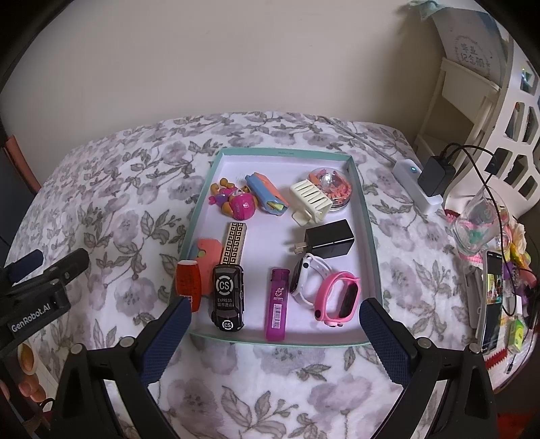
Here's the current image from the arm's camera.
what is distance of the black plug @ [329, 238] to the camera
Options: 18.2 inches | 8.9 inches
8.9 inches
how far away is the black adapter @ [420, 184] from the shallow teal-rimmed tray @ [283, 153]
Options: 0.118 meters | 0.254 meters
0.254 meters
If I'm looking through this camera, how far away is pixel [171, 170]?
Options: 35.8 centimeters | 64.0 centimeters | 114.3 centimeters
35.8 centimeters
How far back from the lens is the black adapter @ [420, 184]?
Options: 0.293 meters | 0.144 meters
0.293 meters
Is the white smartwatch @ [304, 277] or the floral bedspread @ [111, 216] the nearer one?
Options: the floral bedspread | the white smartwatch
the white smartwatch
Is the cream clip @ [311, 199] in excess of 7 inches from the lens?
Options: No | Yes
Yes
